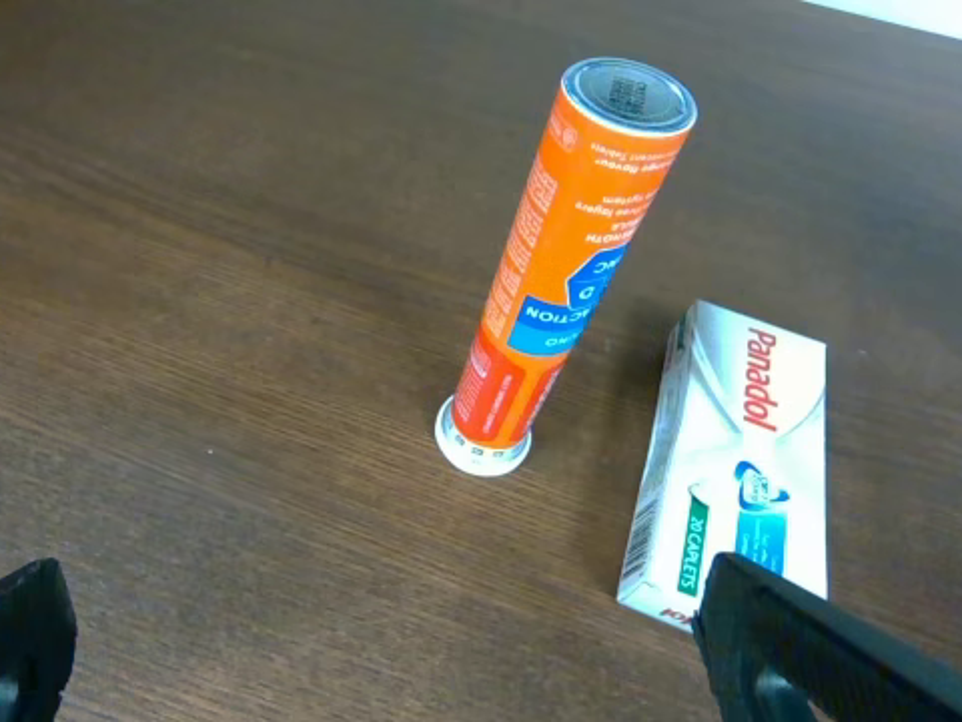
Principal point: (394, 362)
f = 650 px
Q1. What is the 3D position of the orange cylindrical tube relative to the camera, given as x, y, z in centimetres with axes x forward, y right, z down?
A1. [13.0, 4.7, -5.1]

